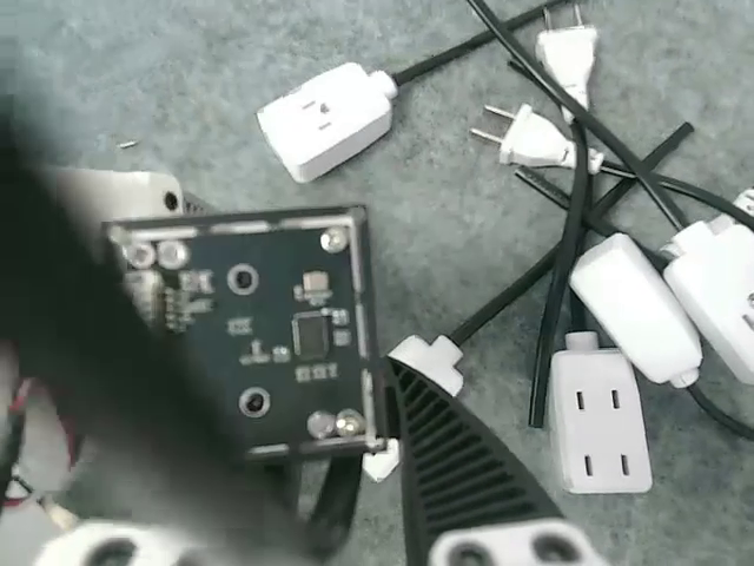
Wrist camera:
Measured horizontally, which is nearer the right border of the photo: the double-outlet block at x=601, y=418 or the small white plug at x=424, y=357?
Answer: the double-outlet block
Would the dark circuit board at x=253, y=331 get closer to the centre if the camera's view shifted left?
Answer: yes
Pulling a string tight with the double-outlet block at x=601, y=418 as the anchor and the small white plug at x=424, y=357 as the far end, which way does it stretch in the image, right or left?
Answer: left
